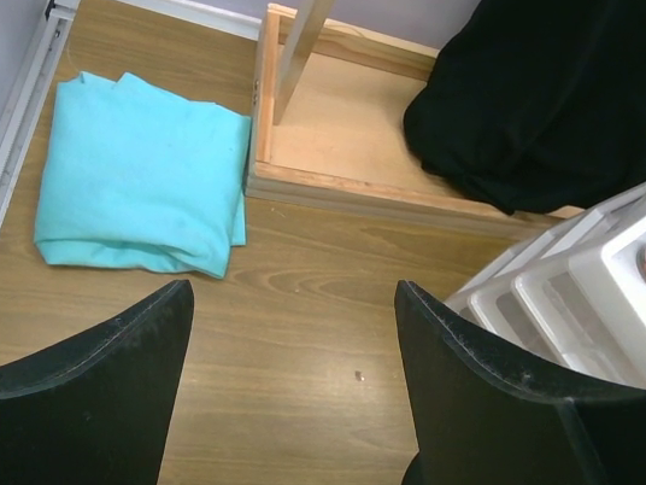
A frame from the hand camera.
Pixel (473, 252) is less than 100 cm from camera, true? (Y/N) Y.
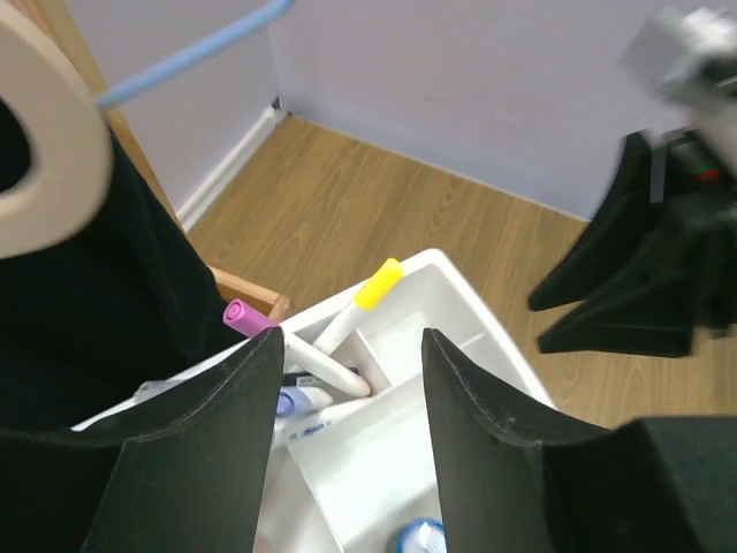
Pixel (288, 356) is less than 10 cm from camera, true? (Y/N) N.
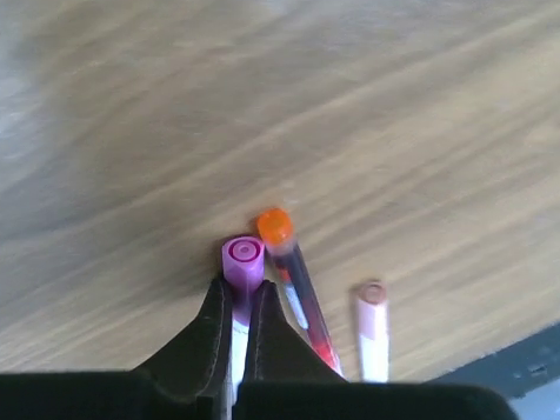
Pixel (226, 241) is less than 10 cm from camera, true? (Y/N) N.
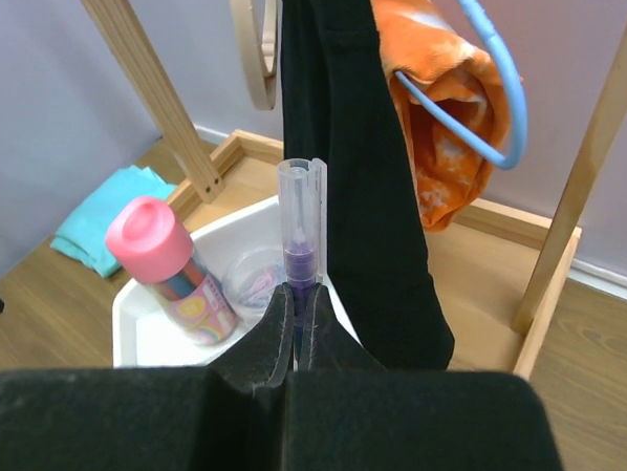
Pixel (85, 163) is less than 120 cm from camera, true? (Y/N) Y.
